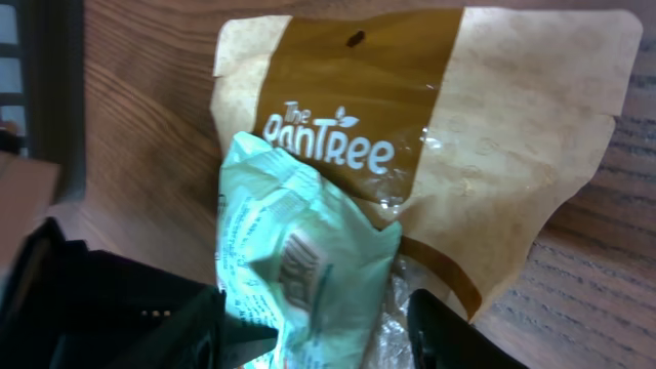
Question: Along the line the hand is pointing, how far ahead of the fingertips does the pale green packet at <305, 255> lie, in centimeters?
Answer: 1.7 cm from the fingertips.

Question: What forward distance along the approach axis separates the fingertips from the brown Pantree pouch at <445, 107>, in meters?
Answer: 0.029 m ahead.

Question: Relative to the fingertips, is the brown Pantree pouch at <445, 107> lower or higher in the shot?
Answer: The brown Pantree pouch at <445, 107> is higher in the shot.

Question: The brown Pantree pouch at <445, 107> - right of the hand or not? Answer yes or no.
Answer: yes

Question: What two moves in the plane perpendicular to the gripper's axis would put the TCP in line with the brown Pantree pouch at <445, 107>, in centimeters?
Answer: It's 3.6 cm right and 5.0 cm up.

